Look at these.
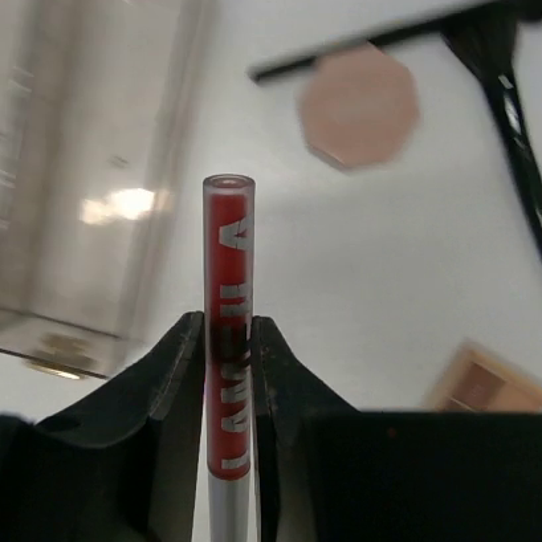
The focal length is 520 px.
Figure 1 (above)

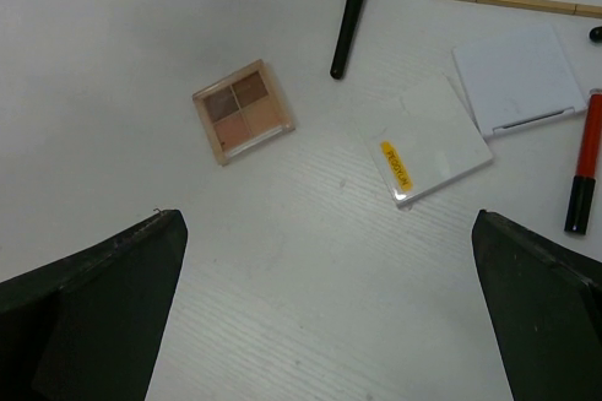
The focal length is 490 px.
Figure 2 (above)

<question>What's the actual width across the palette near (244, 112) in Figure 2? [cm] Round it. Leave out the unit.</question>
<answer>7</answer>
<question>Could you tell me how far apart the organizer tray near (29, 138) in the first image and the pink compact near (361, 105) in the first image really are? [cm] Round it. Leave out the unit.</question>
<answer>19</answer>
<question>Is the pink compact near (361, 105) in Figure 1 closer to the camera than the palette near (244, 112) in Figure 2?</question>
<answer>yes</answer>
